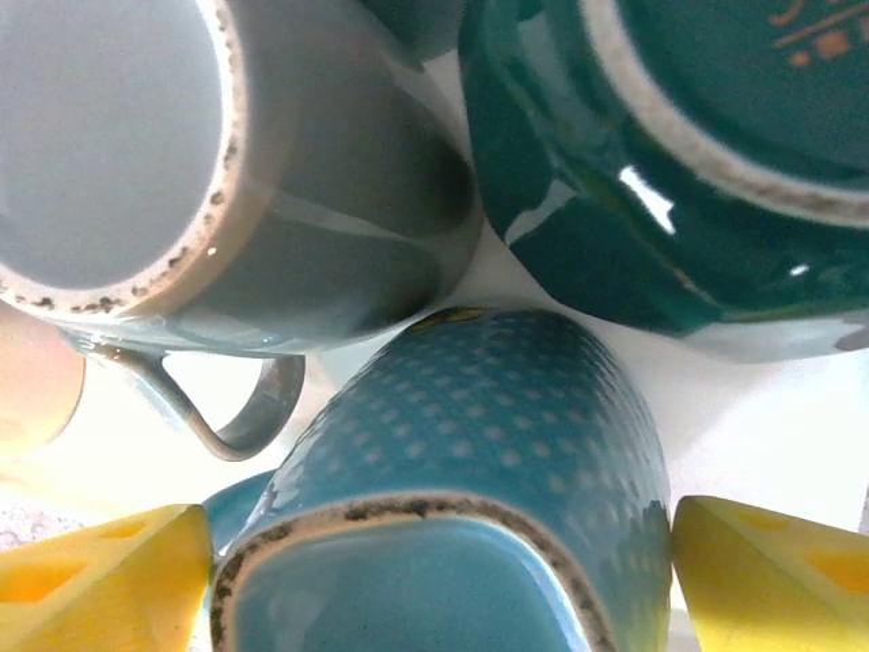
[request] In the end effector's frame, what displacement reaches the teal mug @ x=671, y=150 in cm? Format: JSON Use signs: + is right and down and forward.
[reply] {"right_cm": 1.7, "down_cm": -6.7, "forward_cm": -2.6}
